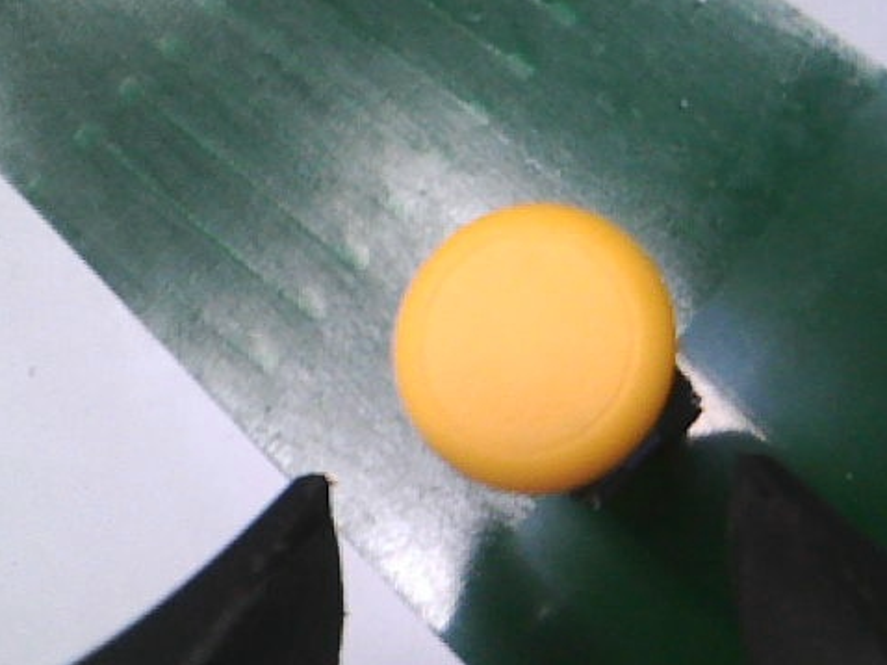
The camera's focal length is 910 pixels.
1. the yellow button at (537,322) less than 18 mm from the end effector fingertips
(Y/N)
N.
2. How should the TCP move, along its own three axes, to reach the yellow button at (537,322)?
Left 1 mm, up 22 mm, forward 18 mm.
